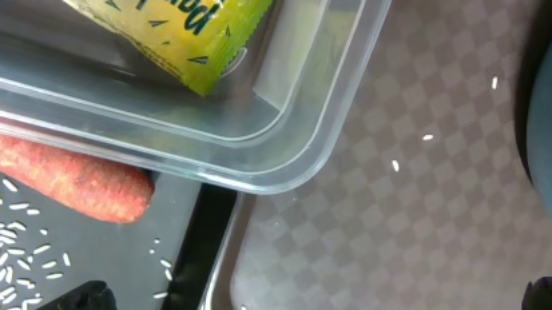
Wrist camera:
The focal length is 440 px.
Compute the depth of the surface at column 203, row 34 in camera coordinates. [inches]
7.6 in
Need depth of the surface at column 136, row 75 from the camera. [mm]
197 mm
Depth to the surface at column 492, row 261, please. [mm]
268 mm
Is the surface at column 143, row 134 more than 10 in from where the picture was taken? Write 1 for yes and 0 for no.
0
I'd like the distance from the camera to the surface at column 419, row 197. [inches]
9.6 in
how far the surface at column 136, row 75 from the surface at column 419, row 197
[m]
0.162 m
